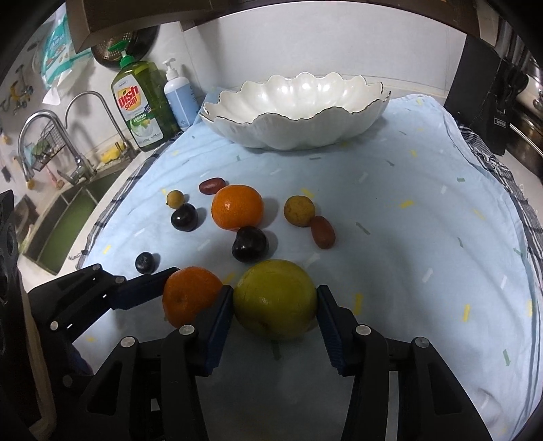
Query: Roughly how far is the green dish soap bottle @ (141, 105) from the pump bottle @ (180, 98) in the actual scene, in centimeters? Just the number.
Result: 8.8
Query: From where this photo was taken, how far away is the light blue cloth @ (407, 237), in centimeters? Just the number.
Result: 14.6
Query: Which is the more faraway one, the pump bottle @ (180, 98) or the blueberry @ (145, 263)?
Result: pump bottle
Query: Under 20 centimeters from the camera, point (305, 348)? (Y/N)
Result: Y
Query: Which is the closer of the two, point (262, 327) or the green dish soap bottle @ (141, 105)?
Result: point (262, 327)
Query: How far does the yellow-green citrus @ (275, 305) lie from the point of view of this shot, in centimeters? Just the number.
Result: 9.7
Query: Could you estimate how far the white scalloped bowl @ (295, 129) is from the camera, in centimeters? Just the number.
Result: 19.3
